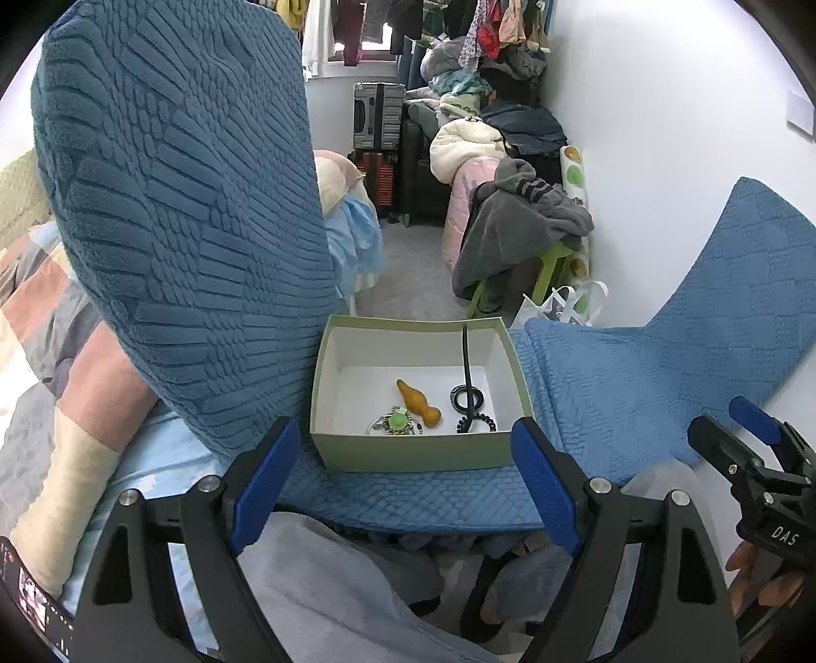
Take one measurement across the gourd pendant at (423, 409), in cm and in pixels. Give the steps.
True size ≈ 8.7 cm
Edge pixels: (396, 382), (438, 425)
Size in the image = √((438 − 396)² + (425 − 382)²) = 60 px
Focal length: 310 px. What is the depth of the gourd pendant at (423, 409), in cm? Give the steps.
Distance from the camera = focal length × true size / size in the image = 310 × 8.7 / 60 = 45.0 cm
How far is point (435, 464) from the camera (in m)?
0.353
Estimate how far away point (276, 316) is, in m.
0.292
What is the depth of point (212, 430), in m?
0.183
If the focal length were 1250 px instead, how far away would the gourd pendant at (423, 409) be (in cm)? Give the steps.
Distance from the camera = focal length × true size / size in the image = 1250 × 8.7 / 60 = 181.2 cm
